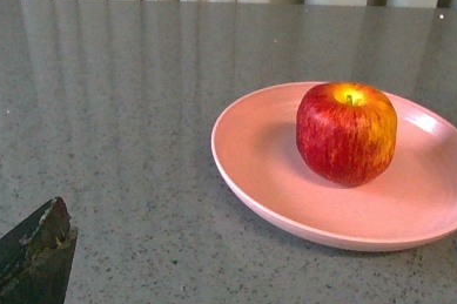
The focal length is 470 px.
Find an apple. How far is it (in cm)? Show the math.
Location: (345, 119)
Edges: (346, 82), (346, 186)
Apparent size = 186 − 82 = 104 px
True size ≈ 7.4 cm
Depth = focal length × true size ÷ apparent size = 470 × 7.4 ÷ 104 = 33.4 cm
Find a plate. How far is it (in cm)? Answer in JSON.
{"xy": [410, 207], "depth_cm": 31.7}
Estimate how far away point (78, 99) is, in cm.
45.0
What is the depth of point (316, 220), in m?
0.306
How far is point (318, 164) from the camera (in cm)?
32.3
